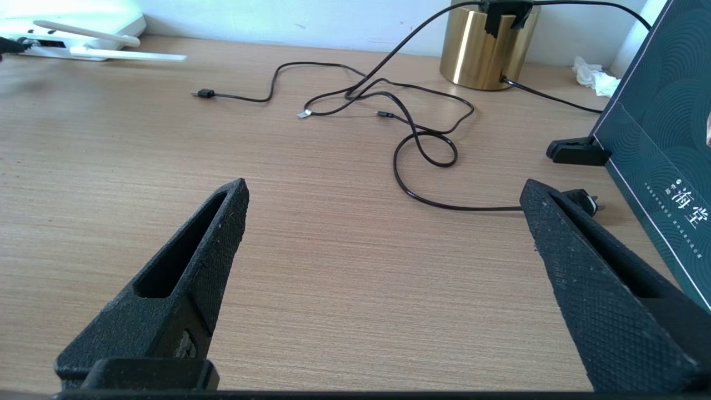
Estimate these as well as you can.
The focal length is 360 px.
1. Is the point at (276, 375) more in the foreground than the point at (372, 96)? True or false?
True
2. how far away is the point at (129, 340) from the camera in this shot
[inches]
Around 2.5 in
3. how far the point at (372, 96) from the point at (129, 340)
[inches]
Around 18.7 in
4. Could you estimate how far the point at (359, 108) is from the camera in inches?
Around 18.8 in
